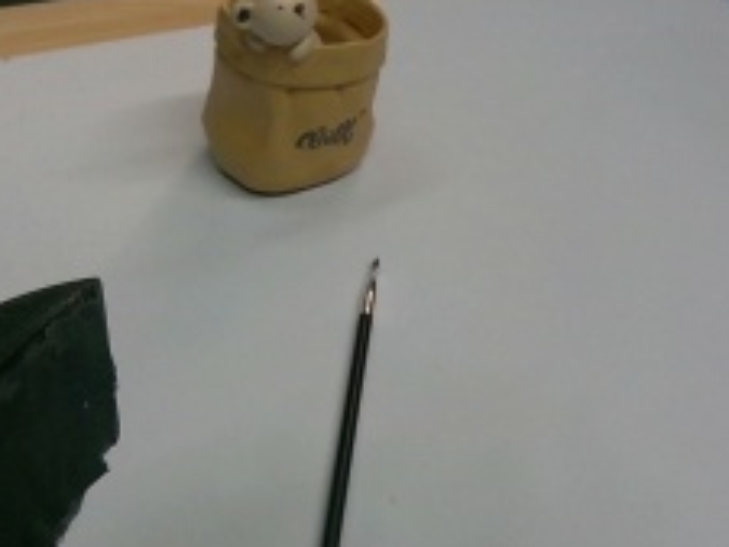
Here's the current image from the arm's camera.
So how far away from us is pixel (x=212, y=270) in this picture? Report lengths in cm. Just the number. 30.5
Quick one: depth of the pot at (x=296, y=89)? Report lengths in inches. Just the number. 12.2
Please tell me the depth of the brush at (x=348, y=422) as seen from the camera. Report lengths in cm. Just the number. 25.8
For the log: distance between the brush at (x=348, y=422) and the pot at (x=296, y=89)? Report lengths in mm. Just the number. 148
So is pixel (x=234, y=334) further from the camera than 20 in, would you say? no
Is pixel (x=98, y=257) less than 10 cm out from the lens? no
